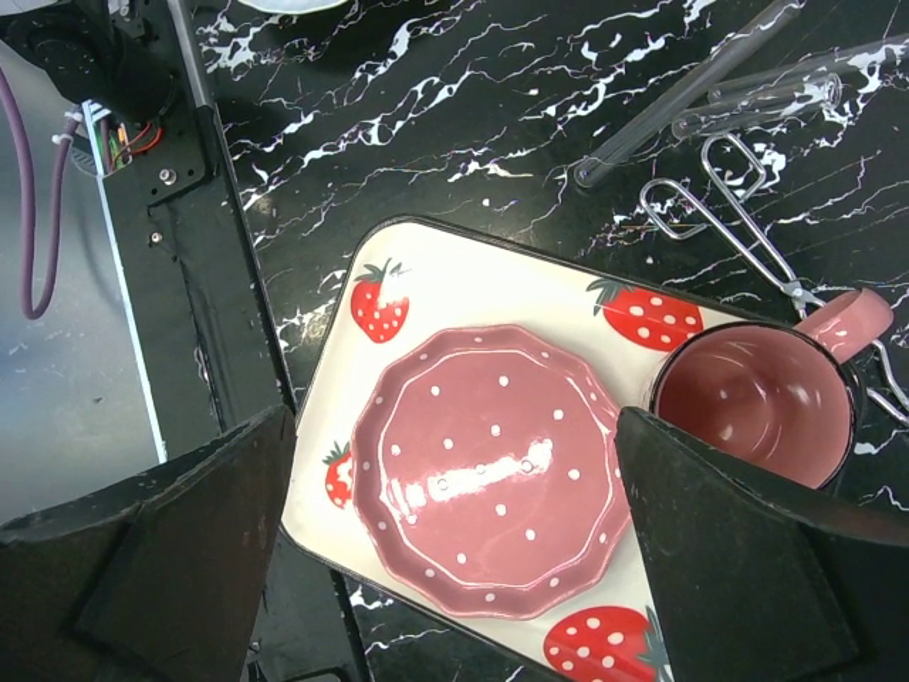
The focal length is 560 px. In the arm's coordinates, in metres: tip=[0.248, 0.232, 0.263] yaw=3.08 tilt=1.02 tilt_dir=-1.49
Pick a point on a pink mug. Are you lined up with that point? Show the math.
Pink mug: pixel (759, 390)
Going straight down, the gripper lands at: (541, 418)
Offset right in the image ≈ 0.137 m
Offset up in the image ≈ 0.016 m
Image right, in the arm's axes = (cos(yaw), sin(yaw)) = (cos(3.08), sin(3.08)) = (-0.998, 0.062)
Image up, in the arm's axes = (-sin(yaw), cos(yaw)) = (-0.062, -0.998)
Move = offset right × image right + offset up × image up = 0.137 × (-0.998, 0.062) + 0.016 × (-0.062, -0.998) = (-0.138, -0.007) m
Target = tip + move = (0.248, 0.232) + (-0.138, -0.007) = (0.110, 0.225) m
Distance to move = √((-0.138)² + (-0.007)²) = 0.138 m
Lined up (within 0.02 m)? 0.138 ≥ 0.02, so no
